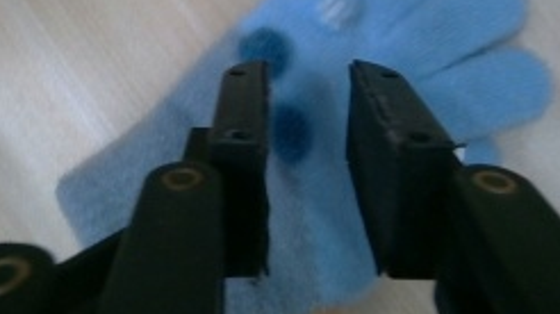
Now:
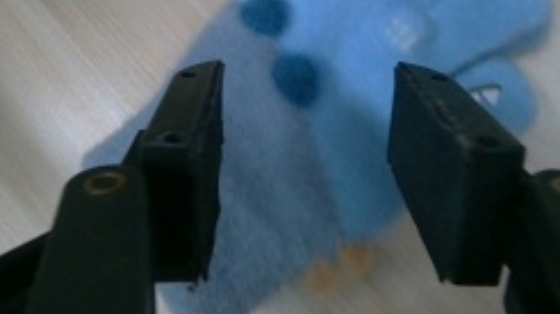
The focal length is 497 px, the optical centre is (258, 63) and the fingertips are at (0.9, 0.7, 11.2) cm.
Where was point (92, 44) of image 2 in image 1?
[67, 39]
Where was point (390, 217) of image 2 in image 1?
[365, 284]
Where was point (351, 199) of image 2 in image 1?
[333, 266]
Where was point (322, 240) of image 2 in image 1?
[297, 301]
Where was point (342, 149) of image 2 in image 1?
[325, 211]
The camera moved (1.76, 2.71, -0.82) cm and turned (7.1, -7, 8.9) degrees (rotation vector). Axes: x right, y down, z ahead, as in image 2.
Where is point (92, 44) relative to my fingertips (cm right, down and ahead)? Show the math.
Match in image 1: (67, 39)
Lens distortion: small
Without the rotation = (67, 39) rotated by (-7.1, 7, -8.9) degrees = (136, 125)
Disparity in y = 125 - 44 = 81 px
Pixels from centre = 125 - 63 = 62 px
Depth = (focal length × move down - pixels from centre × move ahead) / disparity = (497 × 2.71 - 62 × (-0.82)) / 81 = (1346.87 - (-50.84)) / 81 = 1397.71 / 81 = 17.3 cm
Right of the camera = (x - centre x) × depth / focal length = (92 - 258) × 17.3 / 497 = -5.8 cm
Down from the camera = (y - centre y) × depth / focal length = (44 - 63) × 17.3 / 497 = -0.7 cm
From the fingertips = (right, down, depth) - fingertips = (-5.8, -0.7, 17.3) - (0.9, 0.7, 11.2) = (-6.7, -1.4, 6.1) cm
If I closed now, would that point be between the fingertips? no
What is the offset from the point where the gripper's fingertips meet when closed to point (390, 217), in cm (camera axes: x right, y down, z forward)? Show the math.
Match in image 1: (365, 284)
Lens distortion: small
Without the rotation = (365, 284) rotated by (-7.1, 7, -8.9) degrees = (482, 346)
Disparity in y = 346 - 217 = 129 px
Pixels from centre = 346 - 63 = 283 px
Depth = (focal length × move down - pixels from centre × move ahead) / disparity = (497 × 2.71 - 283 × (-0.82)) / 129 = (1346.87 - (-232.06)) / 129 = 1578.93 / 129 = 12.2 cm
Right of the camera = (x - centre x) × depth / focal length = (390 - 258) × 12.2 / 497 = 3.2 cm
Down from the camera = (y - centre y) × depth / focal length = (217 - 63) × 12.2 / 497 = 3.8 cm
From the fingertips = (right, down, depth) - fingertips = (3.2, 3.8, 12.2) - (0.9, 0.7, 11.2) = (2.3, 3.1, 1.0) cm
If I closed now, would that point be between the fingertips? no
